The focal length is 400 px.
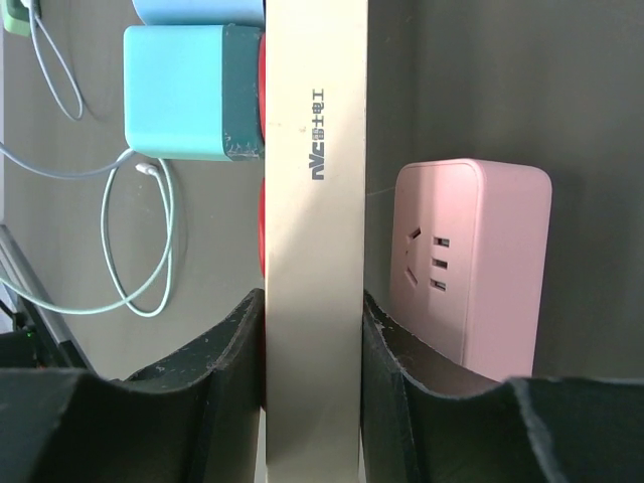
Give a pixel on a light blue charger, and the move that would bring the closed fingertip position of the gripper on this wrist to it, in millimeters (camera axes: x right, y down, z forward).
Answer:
(182, 91), offset (-40, -69, -25)

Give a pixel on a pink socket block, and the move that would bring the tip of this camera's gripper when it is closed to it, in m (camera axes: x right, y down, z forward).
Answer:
(468,262), offset (0.044, -0.015, -0.041)

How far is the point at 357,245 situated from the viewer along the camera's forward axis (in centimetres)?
11.2

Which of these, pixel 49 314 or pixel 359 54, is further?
pixel 49 314

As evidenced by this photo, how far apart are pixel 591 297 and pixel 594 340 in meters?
0.013

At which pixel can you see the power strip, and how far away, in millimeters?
[313,151], 109 millimeters

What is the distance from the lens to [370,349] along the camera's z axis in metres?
0.101

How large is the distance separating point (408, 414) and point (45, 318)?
57.7cm

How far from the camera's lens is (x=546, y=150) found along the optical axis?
0.406ft

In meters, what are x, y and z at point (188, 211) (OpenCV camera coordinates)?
(-0.090, -0.022, 0.265)

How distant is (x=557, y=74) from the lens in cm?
12.0

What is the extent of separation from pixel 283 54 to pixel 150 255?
24.3 centimetres

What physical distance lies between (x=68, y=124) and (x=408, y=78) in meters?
0.394

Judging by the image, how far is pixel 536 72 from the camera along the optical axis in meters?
0.124

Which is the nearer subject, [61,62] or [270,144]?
[270,144]

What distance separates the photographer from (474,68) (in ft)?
0.447

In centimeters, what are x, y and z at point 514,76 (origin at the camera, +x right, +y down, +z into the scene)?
(6.3, -5.5, 12.8)

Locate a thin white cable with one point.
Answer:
(170, 223)

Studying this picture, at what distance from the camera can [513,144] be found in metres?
0.130

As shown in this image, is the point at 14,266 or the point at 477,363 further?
the point at 14,266

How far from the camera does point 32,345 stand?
1.652 ft
